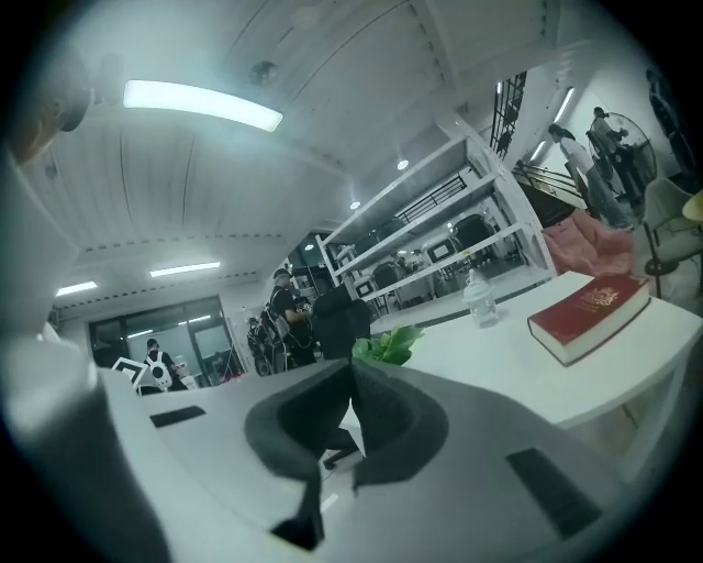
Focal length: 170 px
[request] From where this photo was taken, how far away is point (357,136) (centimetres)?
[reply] Approximately 173.2 centimetres.
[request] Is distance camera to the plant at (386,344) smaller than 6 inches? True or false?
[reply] false
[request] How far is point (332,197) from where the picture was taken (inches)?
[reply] I'd estimate 100.8 inches.
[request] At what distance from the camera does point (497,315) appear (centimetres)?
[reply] I'd estimate 43.3 centimetres.
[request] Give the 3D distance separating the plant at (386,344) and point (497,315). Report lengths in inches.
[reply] They're about 15.8 inches apart.
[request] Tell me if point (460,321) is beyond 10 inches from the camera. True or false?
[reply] true
